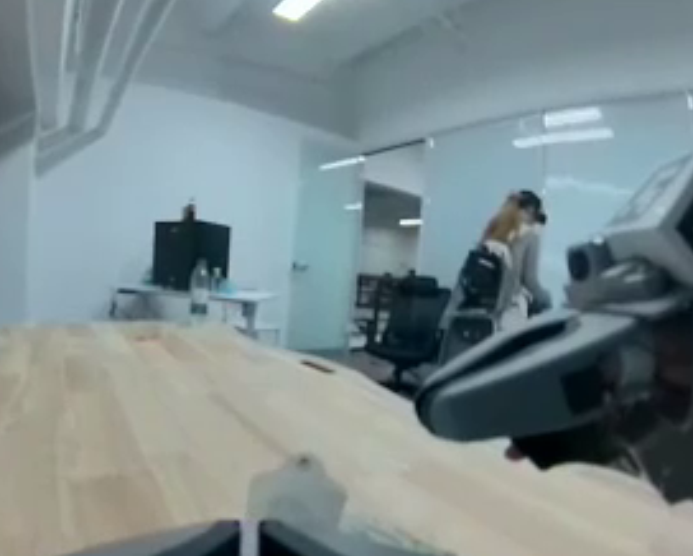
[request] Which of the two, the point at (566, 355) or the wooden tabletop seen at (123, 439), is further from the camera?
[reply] wooden tabletop seen at (123, 439)
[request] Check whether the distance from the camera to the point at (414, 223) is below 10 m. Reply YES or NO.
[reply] YES
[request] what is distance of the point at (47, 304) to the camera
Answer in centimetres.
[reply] 245.6
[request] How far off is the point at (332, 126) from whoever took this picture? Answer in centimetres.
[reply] 421.6
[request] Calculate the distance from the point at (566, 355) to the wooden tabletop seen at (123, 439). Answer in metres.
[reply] 0.402
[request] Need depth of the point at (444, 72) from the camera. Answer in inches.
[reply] 156.1
